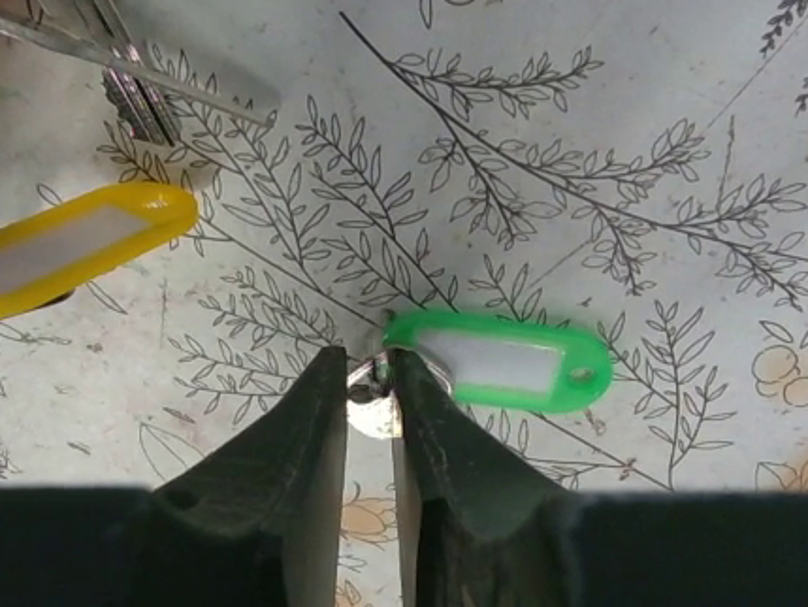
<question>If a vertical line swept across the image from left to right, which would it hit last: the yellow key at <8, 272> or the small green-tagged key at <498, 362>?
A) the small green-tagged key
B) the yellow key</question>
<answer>A</answer>
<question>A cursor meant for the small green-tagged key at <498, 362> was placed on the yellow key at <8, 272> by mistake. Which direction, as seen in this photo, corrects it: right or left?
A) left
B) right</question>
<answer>B</answer>
